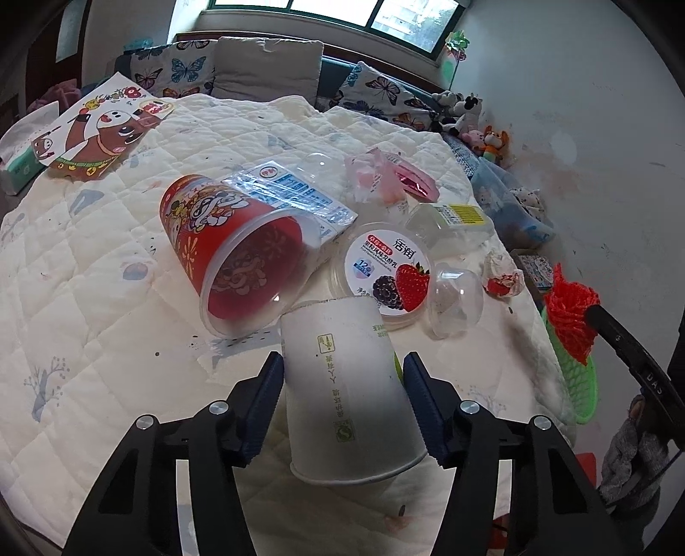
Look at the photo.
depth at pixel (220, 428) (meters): 0.066
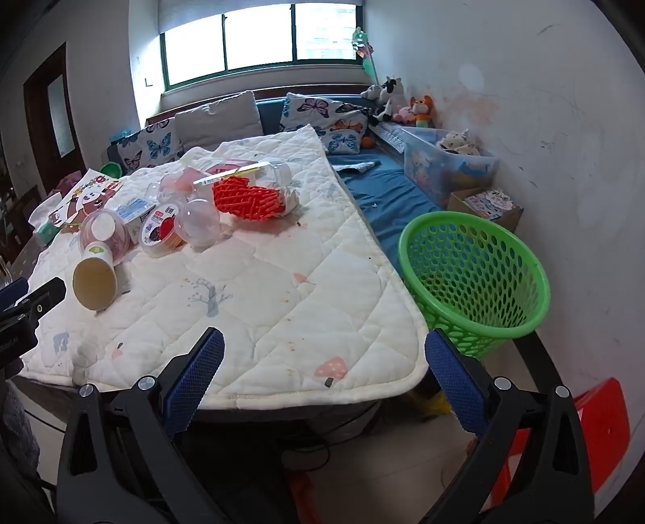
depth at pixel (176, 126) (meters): 1.351
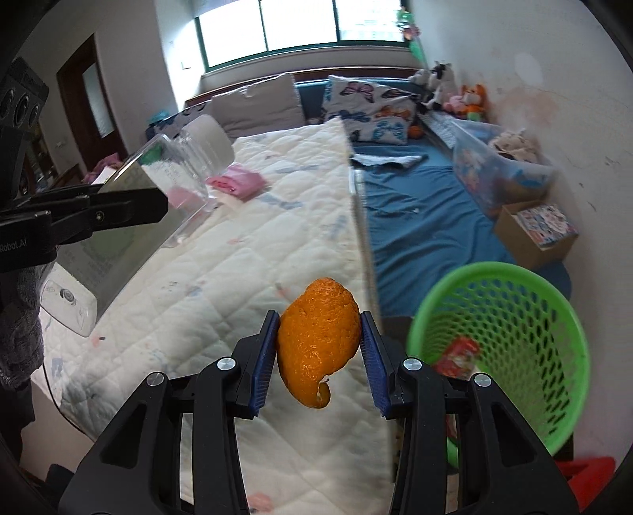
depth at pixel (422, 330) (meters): 0.226
